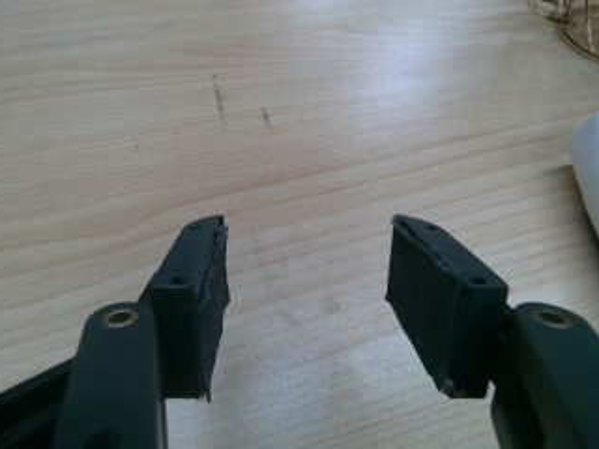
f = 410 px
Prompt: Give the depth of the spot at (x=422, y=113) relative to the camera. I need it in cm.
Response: roughly 21.0 centimetres

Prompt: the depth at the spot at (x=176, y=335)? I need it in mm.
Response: roughly 71 millimetres

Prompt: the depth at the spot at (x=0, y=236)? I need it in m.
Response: roughly 0.155 metres

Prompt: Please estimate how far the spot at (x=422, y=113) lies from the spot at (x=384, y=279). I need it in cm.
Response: roughly 9.8 centimetres

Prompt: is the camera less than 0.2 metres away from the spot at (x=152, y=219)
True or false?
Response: true

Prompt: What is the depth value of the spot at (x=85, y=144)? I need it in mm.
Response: roughly 185 millimetres

